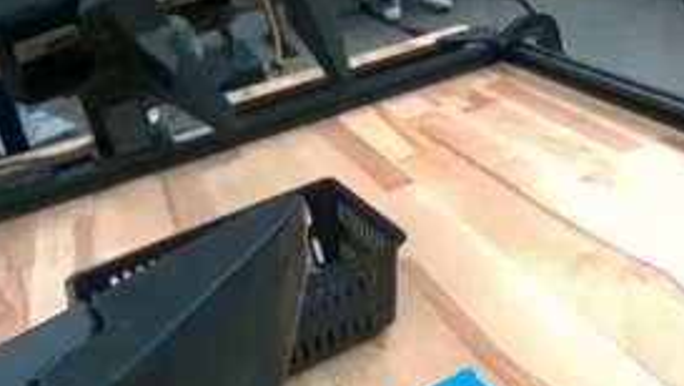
**Question:** The spot at column 93, row 319 vs the spot at column 166, row 86: is the first one farther from the camera? Answer yes or no.
**Answer:** no

**Question:** I need the actual distance from the spot at column 514, row 131 to the spot at column 86, row 286, not the on-screen one.
**Answer:** Straight line: 34.5 cm.

**Question:** Between the spot at column 682, row 86 and the spot at column 166, row 86, what's the distance?
**Answer:** ~287.8 cm

**Question:** Which sits closer to the camera, the spot at column 682, row 86 or the spot at column 53, row 241, in this frame?
**Answer:** the spot at column 53, row 241

